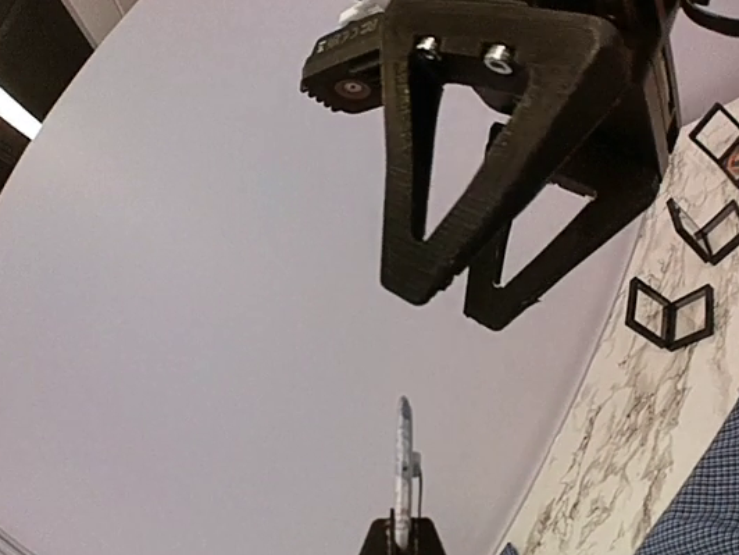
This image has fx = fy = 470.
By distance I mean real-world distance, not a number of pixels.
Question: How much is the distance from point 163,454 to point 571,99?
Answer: In the real scene, point 163,454 and point 571,99 are separated by 66.9 centimeters, point to point.

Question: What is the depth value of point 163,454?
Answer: Looking through the camera, point 163,454 is about 59.0 centimeters away.

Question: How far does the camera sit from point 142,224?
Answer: From where the picture was taken, point 142,224 is about 61.5 centimeters away.

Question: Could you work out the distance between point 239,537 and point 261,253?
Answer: In the real scene, point 239,537 and point 261,253 are separated by 41.0 centimeters, point to point.

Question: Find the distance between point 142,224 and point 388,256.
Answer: A string stretched from point 142,224 to point 388,256 would measure 60.0 centimeters.

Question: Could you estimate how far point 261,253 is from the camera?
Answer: The camera is separated from point 261,253 by 63.8 centimeters.

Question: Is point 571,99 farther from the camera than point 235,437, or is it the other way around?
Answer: Depth comparison of point 571,99 and point 235,437: the farther is point 235,437.

